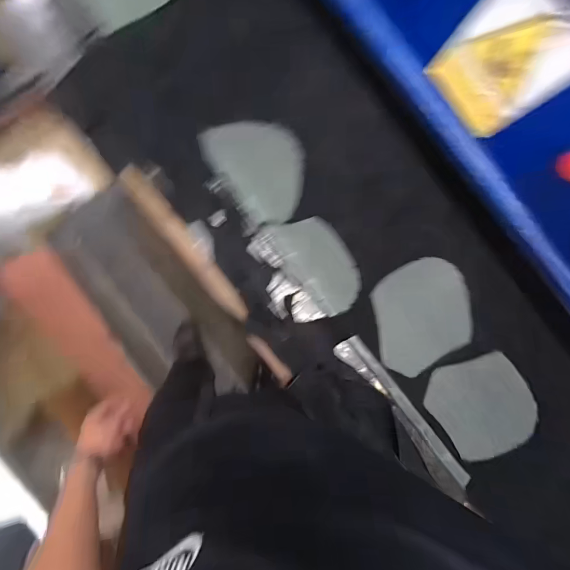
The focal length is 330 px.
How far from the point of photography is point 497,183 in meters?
0.519

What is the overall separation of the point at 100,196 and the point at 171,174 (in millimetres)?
1017

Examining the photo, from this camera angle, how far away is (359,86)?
2.044 feet

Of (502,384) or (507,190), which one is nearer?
(507,190)

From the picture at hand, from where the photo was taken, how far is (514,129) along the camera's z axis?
0.457 m

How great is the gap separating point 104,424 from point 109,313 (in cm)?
120.2

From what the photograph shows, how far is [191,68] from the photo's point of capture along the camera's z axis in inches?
24.46

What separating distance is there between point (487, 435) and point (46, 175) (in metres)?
1.913

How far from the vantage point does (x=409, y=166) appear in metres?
0.595

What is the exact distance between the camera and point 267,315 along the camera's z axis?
1.820 ft

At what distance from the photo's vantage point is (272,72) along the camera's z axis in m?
0.654

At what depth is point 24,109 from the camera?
1.391 m

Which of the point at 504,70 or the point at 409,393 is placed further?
the point at 409,393

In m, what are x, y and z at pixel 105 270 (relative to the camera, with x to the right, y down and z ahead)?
(-0.862, -0.068, 1.574)

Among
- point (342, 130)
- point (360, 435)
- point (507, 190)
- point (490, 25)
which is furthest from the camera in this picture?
point (342, 130)

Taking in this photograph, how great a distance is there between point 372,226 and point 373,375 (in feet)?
0.925

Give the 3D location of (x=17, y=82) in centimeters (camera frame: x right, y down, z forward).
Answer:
(-108.9, -82.5, 133.7)

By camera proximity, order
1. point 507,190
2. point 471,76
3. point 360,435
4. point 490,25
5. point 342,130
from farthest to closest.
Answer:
point 342,130 > point 360,435 > point 507,190 > point 471,76 > point 490,25

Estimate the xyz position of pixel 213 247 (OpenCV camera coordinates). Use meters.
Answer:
(-0.129, -0.067, 0.595)

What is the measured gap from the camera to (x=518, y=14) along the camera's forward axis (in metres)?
0.376

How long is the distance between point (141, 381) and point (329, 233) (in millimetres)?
1439

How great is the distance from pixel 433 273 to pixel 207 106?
0.544 metres
